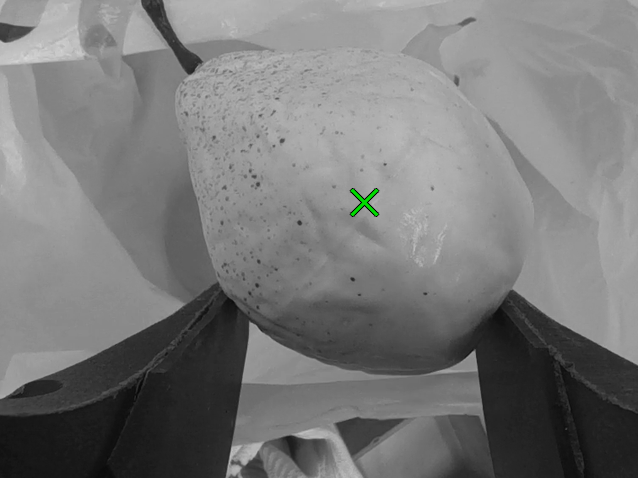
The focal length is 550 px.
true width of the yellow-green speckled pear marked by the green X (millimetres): 71
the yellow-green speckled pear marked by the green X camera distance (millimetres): 95
